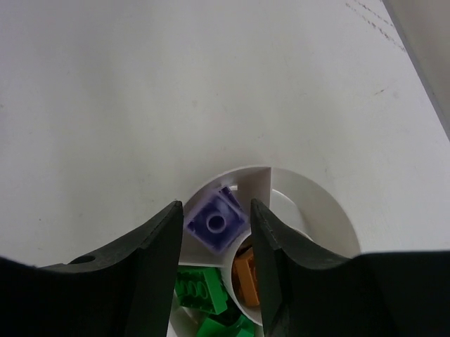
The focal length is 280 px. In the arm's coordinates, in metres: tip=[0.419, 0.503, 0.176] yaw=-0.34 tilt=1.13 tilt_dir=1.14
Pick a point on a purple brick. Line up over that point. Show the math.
Purple brick: pixel (216, 221)
Going straight down, the gripper lands at: (204, 216)
Gap right in the picture ≈ 0.010 m
Gap up in the picture ≈ -0.003 m
Picture right, in the arm's axes = (cos(yaw), sin(yaw)) = (cos(-0.34), sin(-0.34)) = (0.943, -0.333)
Picture up, in the arm's axes = (-sin(yaw), cos(yaw)) = (0.333, 0.943)
Move = gap right * picture right + gap up * picture up = 0.010 * (0.943, -0.333) + (-0.003) * (0.333, 0.943) = (0.008, -0.006) m
New position = tip + move = (0.419, 0.503) + (0.008, -0.006) = (0.427, 0.497) m
Distance to move = sqrt(0.008^2 + (-0.006)^2) = 0.010 m
Lined up before moving (within 0.02 m)? 0.010 < 0.02, so yes
